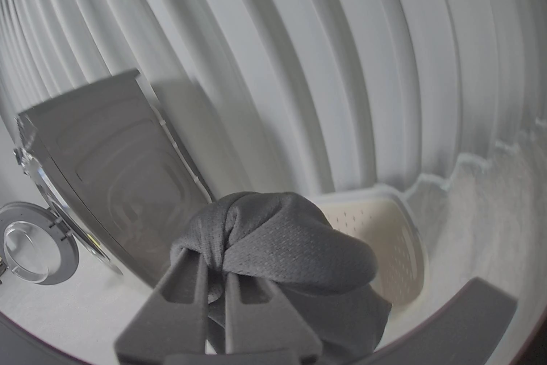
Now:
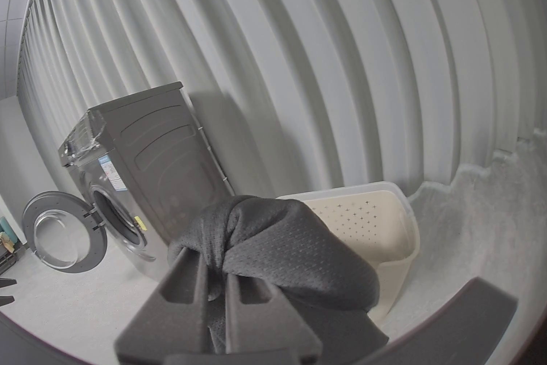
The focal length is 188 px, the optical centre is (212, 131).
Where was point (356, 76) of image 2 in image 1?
[345, 55]
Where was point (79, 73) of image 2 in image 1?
[43, 69]
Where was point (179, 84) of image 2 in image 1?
[135, 73]
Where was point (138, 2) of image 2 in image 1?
out of view
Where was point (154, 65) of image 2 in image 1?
[116, 55]
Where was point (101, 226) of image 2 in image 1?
[69, 236]
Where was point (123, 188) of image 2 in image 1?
[63, 202]
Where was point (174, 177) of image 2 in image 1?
[129, 185]
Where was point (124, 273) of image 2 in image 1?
[103, 281]
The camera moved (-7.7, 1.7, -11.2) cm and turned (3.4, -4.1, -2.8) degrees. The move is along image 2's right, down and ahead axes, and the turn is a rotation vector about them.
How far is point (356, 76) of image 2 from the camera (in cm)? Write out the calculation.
Match in image 1: (345, 55)
Lens distortion: too large to triangulate
Depth ≈ 56.0 cm
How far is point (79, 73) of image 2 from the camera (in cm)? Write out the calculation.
Match in image 1: (43, 69)
Lens distortion: too large to triangulate
Depth ≈ 129.3 cm
